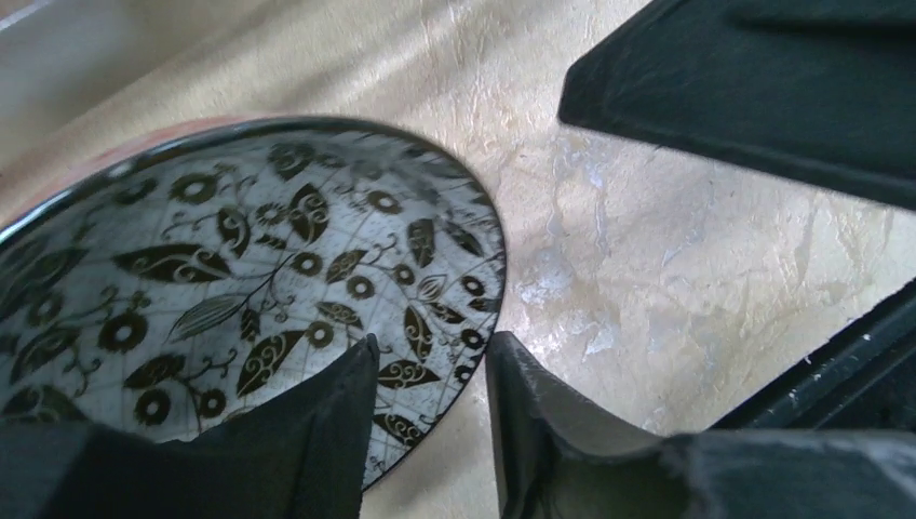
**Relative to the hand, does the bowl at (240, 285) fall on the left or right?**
left

